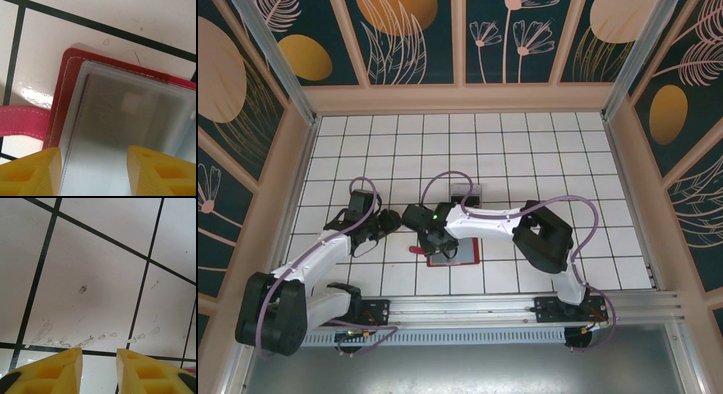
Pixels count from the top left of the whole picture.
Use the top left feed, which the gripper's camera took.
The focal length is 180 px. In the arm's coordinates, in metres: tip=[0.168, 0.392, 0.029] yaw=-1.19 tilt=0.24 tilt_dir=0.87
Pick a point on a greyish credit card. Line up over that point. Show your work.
Greyish credit card: pixel (134, 112)
Spot straight below the gripper: (96, 143)
Gap right in the image: about 0.022 m
Gap up in the image: about 0.020 m
Image right, in the arm's axes = (cos(yaw), sin(yaw)) = (cos(-1.19), sin(-1.19)) = (0.372, -0.928)
Image up, in the arm's axes = (-sin(yaw), cos(yaw)) = (0.928, 0.372)
Move = gap right * image right + gap up * image up = 0.022 * (0.372, -0.928) + 0.020 * (0.928, 0.372) = (0.027, -0.013) m
Target = tip + move = (0.168, 0.392) + (0.027, -0.013) = (0.195, 0.379) m
Distance to move = sqrt(0.027^2 + (-0.013)^2) = 0.030 m
Lined up to begin with (within 0.02 m)? 0.030 >= 0.02, so no
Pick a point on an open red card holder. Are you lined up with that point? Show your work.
Open red card holder: pixel (64, 85)
Spot straight below the gripper: (96, 143)
Gap right in the image: about -0.018 m
Gap up in the image: about 0.035 m
Image right, in the arm's axes = (cos(yaw), sin(yaw)) = (cos(-1.19), sin(-1.19)) = (0.372, -0.928)
Image up, in the arm's axes = (-sin(yaw), cos(yaw)) = (0.928, 0.372)
Move = gap right * image right + gap up * image up = -0.018 * (0.372, -0.928) + 0.035 * (0.928, 0.372) = (0.026, 0.030) m
Target = tip + move = (0.168, 0.392) + (0.026, 0.030) = (0.194, 0.422) m
Distance to move = sqrt(0.026^2 + 0.030^2) = 0.040 m
Lined up (within 0.02 m)? 0.040 >= 0.02, so no
